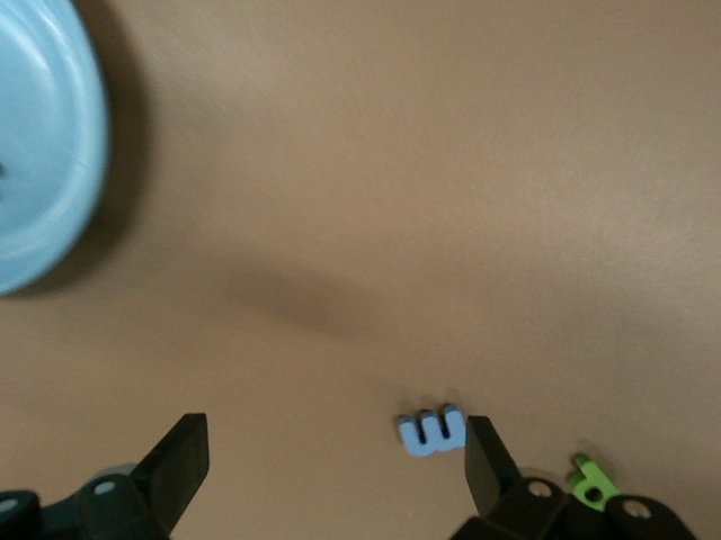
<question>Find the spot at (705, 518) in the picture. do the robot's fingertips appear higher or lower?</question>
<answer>Higher.</answer>
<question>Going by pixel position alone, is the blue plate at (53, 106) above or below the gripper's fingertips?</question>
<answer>Above.</answer>
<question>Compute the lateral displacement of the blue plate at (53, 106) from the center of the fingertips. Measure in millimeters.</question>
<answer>Left: 148 millimeters.</answer>
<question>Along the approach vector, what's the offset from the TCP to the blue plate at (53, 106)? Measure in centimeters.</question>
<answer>6.8 centimeters.</answer>
